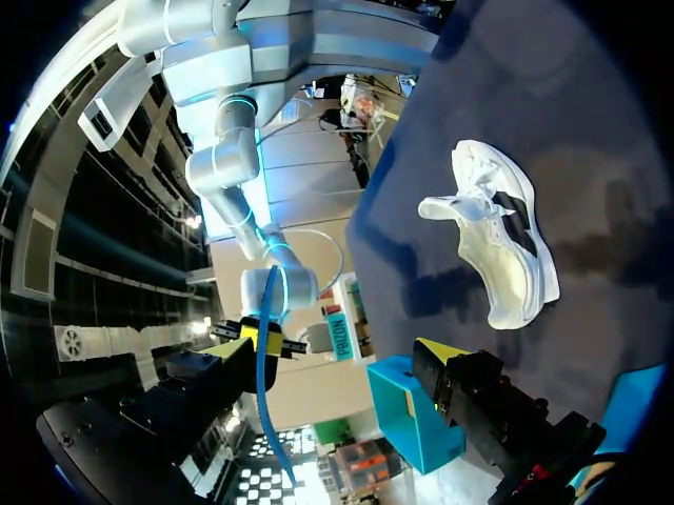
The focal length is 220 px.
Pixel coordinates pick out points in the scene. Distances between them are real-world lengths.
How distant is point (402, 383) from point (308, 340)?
1.530 meters

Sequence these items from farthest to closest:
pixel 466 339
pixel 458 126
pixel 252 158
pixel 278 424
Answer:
pixel 278 424
pixel 252 158
pixel 466 339
pixel 458 126

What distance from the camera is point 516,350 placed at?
267 millimetres

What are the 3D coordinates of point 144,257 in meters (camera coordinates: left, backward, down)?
(4.149, -3.540, -0.014)

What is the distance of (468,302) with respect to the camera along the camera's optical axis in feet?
1.301

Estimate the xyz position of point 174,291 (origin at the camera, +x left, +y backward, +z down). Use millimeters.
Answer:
(4083, -4540, 866)

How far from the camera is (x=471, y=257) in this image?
25.7cm

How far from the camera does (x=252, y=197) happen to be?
1.910 m

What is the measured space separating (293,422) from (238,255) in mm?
2103

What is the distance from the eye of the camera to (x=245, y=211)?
22.39 inches

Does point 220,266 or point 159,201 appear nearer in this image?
point 220,266

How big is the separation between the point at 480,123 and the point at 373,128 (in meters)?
2.190

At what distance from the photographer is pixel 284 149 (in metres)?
2.461

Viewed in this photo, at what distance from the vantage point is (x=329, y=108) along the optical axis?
244.2cm

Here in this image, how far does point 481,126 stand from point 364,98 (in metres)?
2.061

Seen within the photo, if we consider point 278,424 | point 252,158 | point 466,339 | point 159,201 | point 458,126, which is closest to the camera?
point 458,126

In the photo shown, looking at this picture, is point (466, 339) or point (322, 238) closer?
point (466, 339)

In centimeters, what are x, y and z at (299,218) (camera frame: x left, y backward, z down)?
(37.9, -233.6, -42.3)

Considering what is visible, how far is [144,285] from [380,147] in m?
5.056

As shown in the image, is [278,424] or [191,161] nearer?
[191,161]

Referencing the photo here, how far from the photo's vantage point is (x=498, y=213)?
0.219 metres

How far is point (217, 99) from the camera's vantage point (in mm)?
457

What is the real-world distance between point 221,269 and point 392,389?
2025 mm
